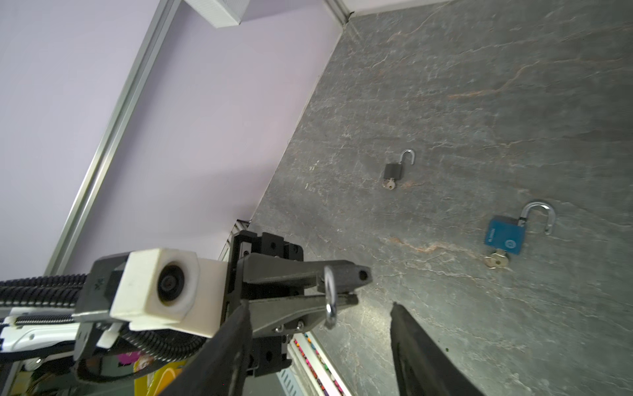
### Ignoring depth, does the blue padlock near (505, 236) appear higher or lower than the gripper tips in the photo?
higher

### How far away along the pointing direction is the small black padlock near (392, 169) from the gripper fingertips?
0.344 m

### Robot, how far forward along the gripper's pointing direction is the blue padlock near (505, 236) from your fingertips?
0.175 m

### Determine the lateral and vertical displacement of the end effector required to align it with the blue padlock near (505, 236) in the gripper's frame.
right: 0.250 m and down: 0.097 m

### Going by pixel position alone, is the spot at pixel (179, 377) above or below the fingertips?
below

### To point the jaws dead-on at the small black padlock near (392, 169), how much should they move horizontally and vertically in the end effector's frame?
right: 0.147 m and down: 0.074 m

